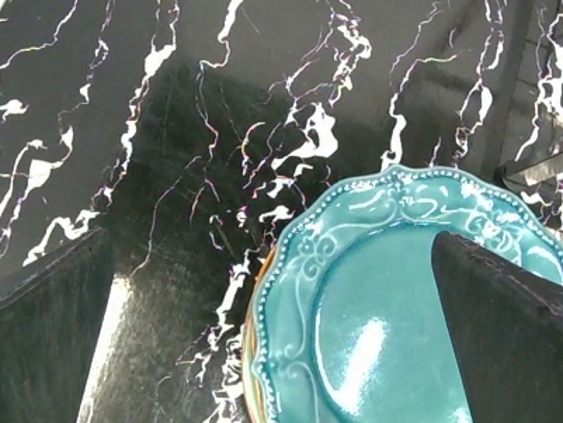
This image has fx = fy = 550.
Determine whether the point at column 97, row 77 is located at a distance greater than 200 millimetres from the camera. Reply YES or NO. YES
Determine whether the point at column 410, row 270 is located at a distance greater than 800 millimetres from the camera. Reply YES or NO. NO
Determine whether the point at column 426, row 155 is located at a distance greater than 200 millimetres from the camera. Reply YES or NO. YES
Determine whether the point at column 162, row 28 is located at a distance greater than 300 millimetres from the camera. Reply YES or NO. YES
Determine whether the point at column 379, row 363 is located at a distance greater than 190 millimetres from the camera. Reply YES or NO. YES
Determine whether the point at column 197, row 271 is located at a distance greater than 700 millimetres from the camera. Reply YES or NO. NO
